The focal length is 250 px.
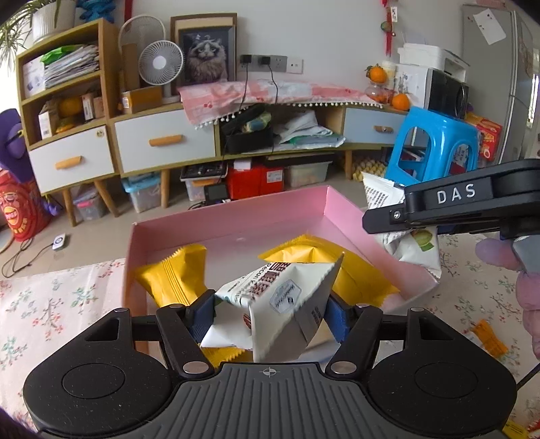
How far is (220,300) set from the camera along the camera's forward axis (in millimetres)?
122

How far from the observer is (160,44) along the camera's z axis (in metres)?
0.674

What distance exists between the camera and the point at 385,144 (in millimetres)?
1116

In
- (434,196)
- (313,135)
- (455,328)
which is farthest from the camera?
(313,135)

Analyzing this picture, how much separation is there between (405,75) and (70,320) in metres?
1.605

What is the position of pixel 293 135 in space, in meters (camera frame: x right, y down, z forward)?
(0.090, -0.394, 0.966)

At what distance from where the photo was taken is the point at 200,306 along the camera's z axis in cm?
10.8

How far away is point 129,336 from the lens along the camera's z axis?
0.229ft

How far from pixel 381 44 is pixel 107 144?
4.799 feet

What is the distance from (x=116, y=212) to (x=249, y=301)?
3.371 ft

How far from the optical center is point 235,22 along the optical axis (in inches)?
31.70

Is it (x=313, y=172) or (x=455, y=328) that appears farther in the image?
(x=313, y=172)

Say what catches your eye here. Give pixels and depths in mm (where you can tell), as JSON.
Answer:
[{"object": "small orange wrapped snack", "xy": [489, 341]}, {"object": "pale purple glove", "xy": [497, 252]}, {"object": "white floral cloth", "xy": [50, 297]}, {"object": "shallow pink cardboard box", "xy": [233, 221], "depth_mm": 298}, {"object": "table stand wooden drawer units", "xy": [162, 142], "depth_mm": 787}, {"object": "blue plastic stool", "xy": [435, 145], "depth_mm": 797}]

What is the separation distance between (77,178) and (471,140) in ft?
5.219

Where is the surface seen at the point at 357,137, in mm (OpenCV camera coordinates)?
(398, -437, 1050)

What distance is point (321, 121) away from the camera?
1092mm

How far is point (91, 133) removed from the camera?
26.25 inches
